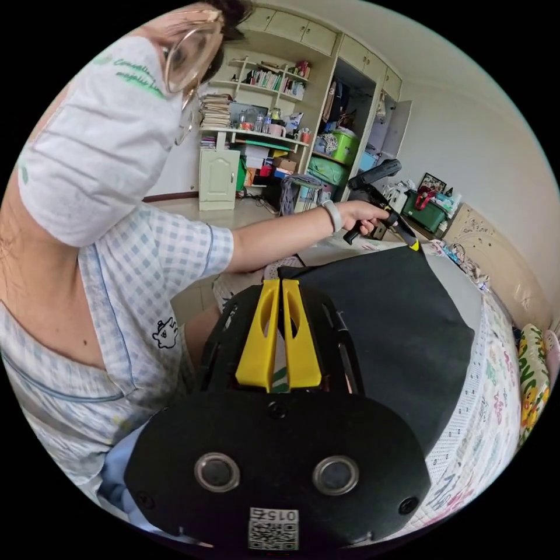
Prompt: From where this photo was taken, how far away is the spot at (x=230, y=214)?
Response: 1.78 m

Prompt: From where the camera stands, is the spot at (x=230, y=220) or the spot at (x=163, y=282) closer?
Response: the spot at (x=163, y=282)

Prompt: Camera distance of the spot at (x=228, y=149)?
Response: 1.41 m

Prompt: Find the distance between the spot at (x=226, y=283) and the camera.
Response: 0.36 m

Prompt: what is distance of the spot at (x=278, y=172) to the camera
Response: 1.79 m

